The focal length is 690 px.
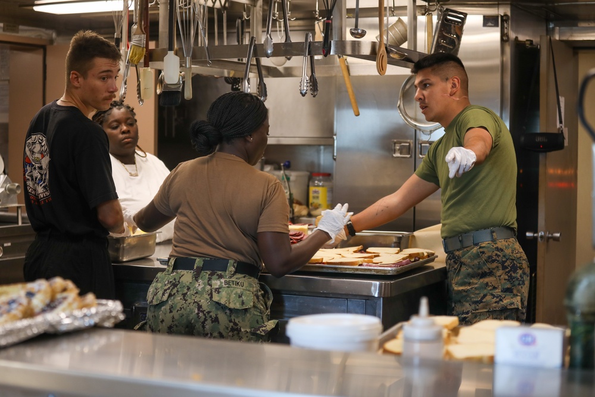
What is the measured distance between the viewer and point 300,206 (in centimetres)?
506

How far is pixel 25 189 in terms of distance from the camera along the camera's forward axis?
8.70ft

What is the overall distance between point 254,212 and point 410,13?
1.26 metres

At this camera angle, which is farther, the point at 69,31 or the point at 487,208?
the point at 69,31

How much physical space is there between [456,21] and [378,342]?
7.53 ft

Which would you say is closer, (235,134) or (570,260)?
(235,134)

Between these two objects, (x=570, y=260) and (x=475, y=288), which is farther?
(x=570, y=260)

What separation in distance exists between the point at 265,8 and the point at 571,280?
363cm

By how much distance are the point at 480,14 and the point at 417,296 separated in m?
2.30

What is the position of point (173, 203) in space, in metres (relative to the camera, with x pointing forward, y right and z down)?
(2.40, -0.43, 0.02)

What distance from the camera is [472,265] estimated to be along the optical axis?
287cm

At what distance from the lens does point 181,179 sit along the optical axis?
2.38m

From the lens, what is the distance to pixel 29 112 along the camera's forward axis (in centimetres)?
567

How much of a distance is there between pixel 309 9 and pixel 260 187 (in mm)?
2954

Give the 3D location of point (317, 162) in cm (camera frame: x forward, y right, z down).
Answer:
(552, 16, -29)

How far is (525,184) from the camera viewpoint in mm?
4613

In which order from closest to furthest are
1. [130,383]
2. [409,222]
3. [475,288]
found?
[130,383], [475,288], [409,222]

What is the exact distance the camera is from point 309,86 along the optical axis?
276 cm

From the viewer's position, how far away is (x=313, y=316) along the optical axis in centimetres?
148

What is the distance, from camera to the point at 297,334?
1.41m

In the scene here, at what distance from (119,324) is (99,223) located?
20.5 inches

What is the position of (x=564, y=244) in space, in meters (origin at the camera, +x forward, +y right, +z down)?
(4.80, 1.85, 0.32)

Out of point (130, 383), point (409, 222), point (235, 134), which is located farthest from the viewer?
point (409, 222)
